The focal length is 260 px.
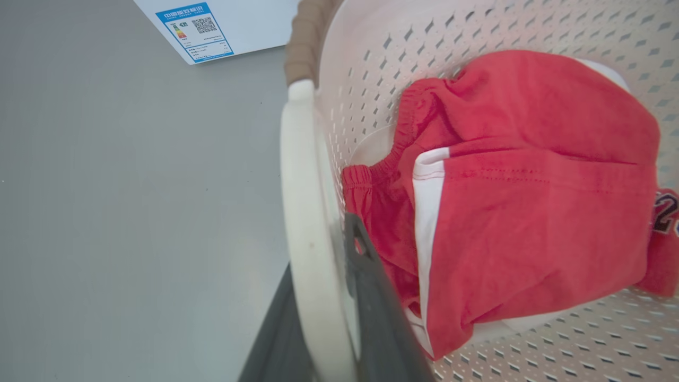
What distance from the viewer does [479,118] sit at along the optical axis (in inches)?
5.62

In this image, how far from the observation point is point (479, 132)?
142 mm
